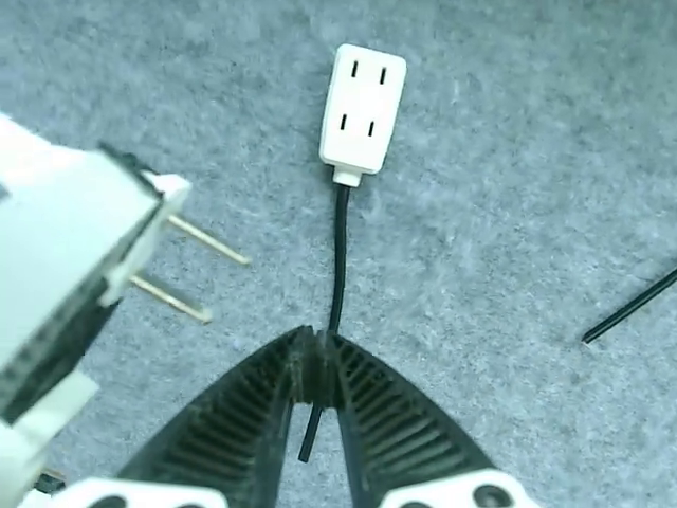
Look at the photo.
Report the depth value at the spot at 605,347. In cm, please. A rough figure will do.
roughly 22 cm

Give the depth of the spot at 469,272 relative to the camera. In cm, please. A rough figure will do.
roughly 22 cm

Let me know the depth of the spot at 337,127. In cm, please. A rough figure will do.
roughly 20 cm

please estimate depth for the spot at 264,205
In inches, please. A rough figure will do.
roughly 9 in

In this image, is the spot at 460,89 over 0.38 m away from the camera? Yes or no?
no

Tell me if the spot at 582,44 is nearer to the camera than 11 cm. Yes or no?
no

